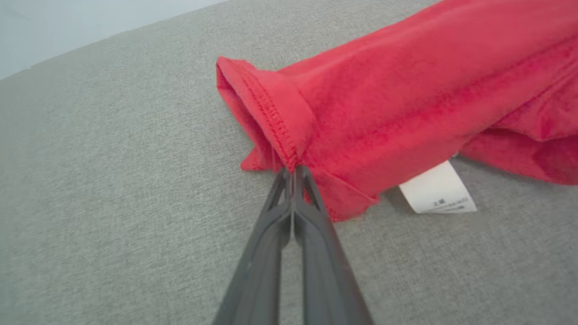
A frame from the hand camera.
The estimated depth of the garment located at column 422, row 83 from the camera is 12.1 centimetres.
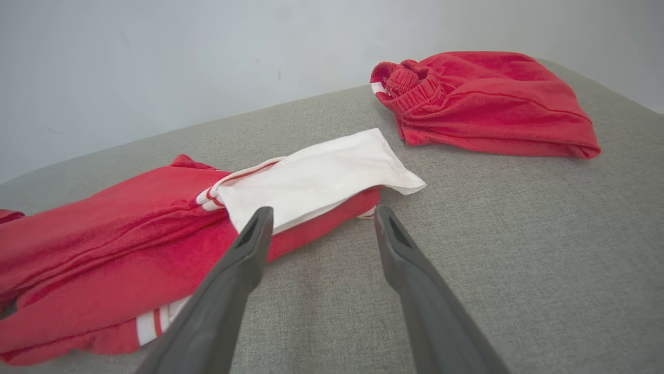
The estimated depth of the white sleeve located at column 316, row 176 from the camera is 16.8 centimetres.
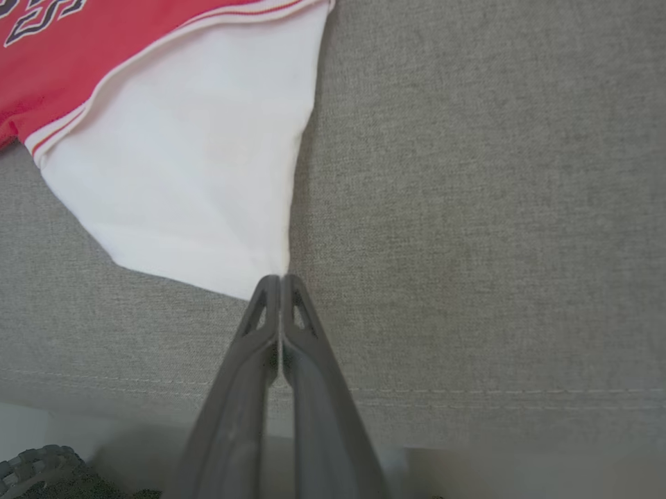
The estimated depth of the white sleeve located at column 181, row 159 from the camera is 13.9 centimetres.
